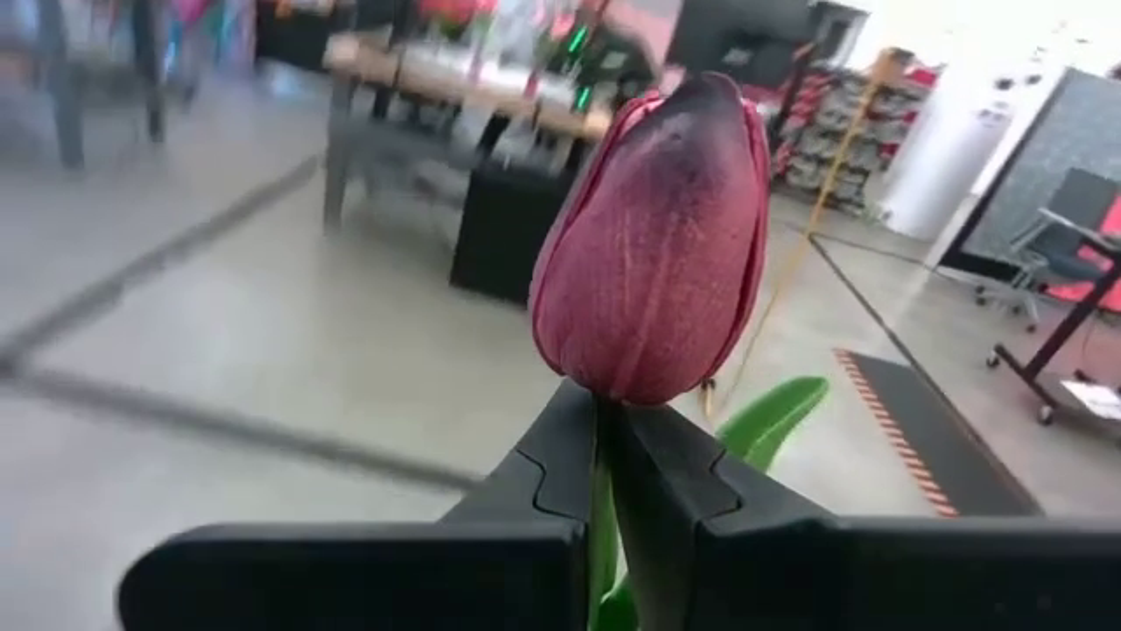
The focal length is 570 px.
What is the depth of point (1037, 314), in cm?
445.1
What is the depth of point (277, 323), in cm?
209.9
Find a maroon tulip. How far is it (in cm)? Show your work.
Pixel: (648, 270)
Opposite edges: (590, 387), (741, 98)
Span in pixels = √((741 − 590)² + (387 − 98)²) = 326 px
Physical span ≈ 5.2 cm
Distance = focal length × physical span ÷ span in pixels = 570 × 5.2 ÷ 326 = 9.1 cm
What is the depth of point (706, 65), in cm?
264.8
